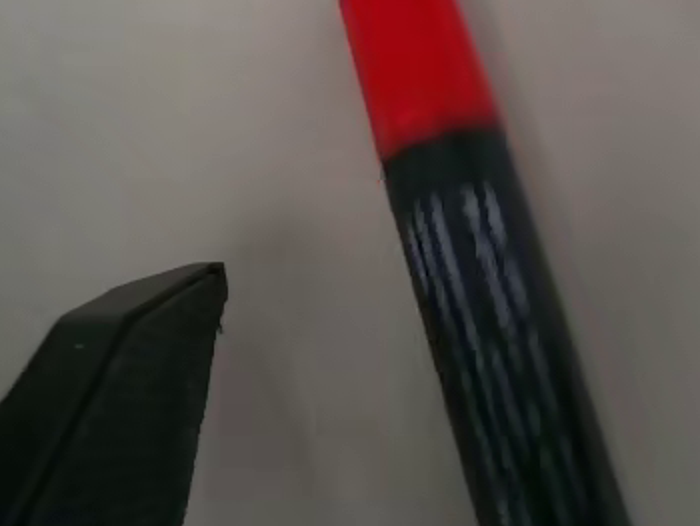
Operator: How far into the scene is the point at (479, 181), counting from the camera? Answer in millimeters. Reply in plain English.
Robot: Measured from the camera, the point at (479, 181) is 106 mm away.
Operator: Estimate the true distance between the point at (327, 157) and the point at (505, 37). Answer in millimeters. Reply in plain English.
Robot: The direct distance between the point at (327, 157) and the point at (505, 37) works out to 34 mm.
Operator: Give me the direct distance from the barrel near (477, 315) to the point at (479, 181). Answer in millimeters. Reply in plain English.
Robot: distance from the barrel near (477, 315) to the point at (479, 181) is roughly 18 mm
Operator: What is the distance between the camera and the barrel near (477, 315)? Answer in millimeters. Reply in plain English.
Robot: The camera's distance to the barrel near (477, 315) comes out to 101 mm.
